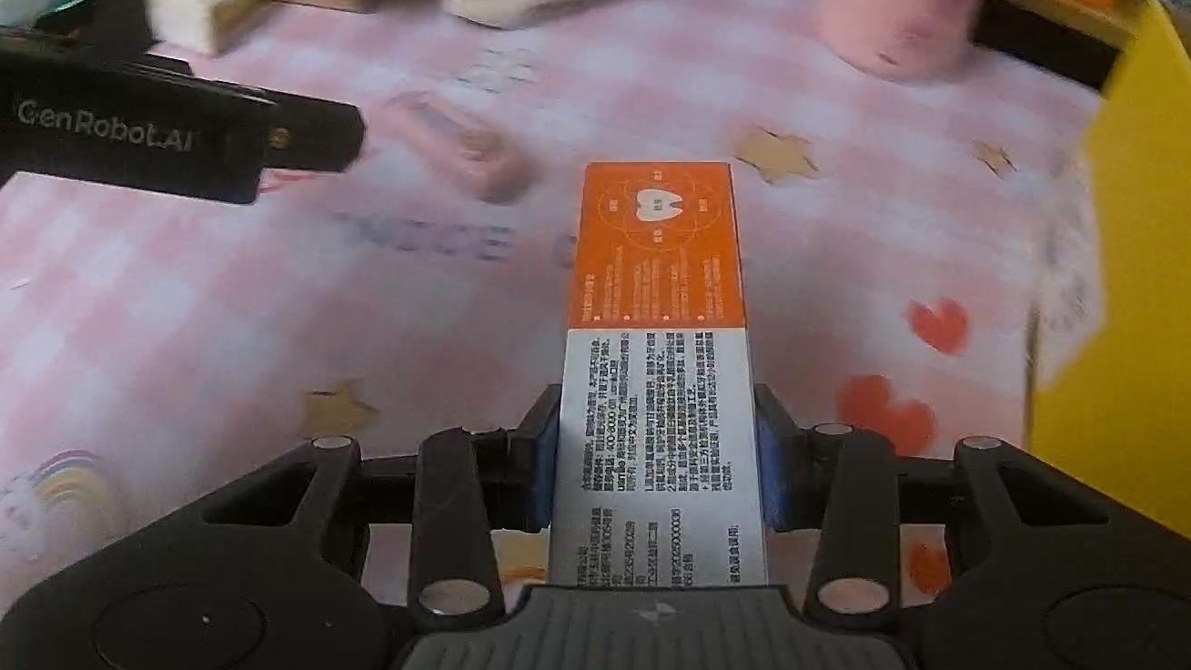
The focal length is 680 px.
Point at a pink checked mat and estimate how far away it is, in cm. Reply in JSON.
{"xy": [222, 316], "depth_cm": 22.3}
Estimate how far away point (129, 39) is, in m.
0.335
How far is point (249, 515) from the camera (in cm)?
6.6
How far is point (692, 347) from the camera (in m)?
0.130
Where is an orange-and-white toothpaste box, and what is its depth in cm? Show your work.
Position in the image: (654, 334)
Edges: (562, 375), (752, 373)
Apparent size = √((752 - 562)² + (375 - 373)²) = 190 px
Actual size ≈ 3.5 cm
Distance from the camera = focal length × actual size / apparent size = 680 × 3.5 / 190 = 12.5 cm
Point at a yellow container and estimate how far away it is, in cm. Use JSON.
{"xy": [1157, 270], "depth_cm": 14.7}
